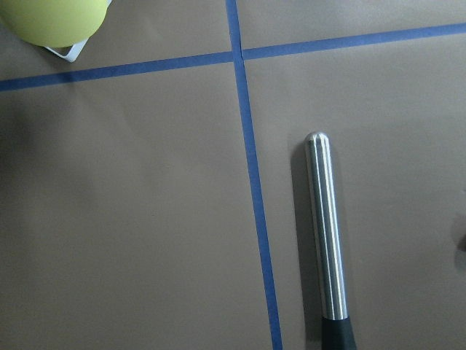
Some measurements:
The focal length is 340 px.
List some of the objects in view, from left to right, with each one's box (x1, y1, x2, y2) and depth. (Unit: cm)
1. white plastic holder: [45, 0, 112, 63]; 30.2 cm
2. silver metal rod: [306, 133, 348, 320]; 31.0 cm

